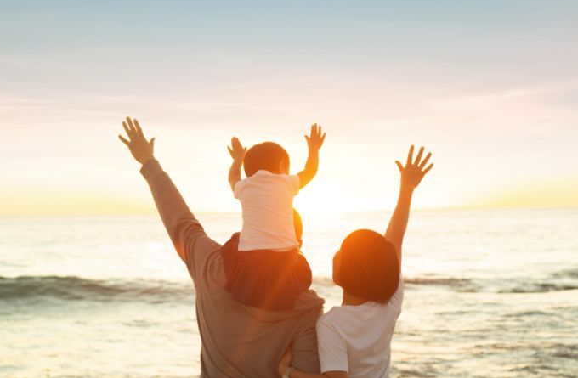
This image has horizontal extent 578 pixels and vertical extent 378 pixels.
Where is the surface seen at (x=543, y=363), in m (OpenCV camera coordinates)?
(4.68, 3.23, 13.99)

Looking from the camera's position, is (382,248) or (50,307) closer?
(382,248)

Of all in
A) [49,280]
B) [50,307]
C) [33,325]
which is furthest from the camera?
[49,280]

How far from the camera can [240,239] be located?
115 inches

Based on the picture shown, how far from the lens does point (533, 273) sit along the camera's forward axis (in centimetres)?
3927

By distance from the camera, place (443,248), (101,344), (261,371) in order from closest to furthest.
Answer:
(261,371)
(101,344)
(443,248)

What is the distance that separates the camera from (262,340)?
293 centimetres

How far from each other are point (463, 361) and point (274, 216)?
1256 centimetres

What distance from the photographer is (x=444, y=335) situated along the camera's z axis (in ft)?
59.6

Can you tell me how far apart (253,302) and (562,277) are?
36.7 m

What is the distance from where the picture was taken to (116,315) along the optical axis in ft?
79.9

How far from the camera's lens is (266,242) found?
286cm

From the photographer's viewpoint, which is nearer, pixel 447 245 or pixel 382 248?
pixel 382 248

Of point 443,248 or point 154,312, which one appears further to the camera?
point 443,248

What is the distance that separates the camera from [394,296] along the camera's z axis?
3.20 meters

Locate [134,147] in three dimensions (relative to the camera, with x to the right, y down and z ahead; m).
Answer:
(-0.72, -0.19, 3.48)

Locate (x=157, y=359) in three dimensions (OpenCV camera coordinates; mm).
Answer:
(-2648, 3448, 14839)

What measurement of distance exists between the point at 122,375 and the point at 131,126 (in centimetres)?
1048

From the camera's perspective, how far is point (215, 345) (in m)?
2.98

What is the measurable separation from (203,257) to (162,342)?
15.2 metres

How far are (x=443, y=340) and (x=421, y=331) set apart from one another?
53.4 inches

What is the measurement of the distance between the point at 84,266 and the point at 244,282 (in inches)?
1747

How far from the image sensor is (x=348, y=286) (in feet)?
10.1
